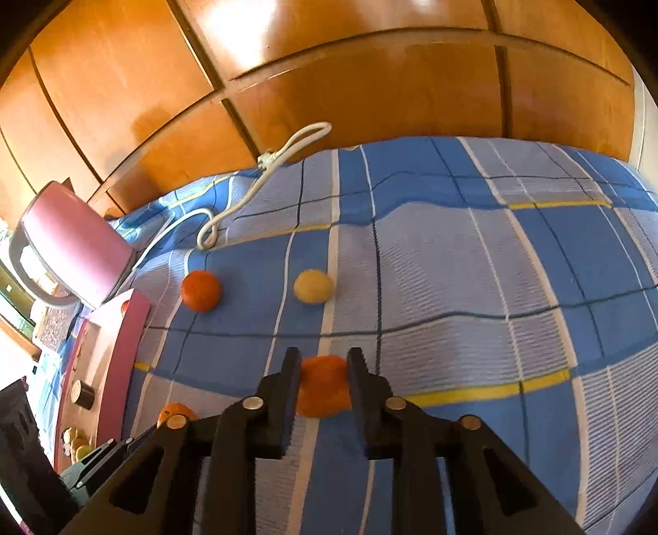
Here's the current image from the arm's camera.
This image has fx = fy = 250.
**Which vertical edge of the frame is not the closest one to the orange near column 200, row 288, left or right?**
Right.

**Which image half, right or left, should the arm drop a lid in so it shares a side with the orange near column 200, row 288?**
Left.

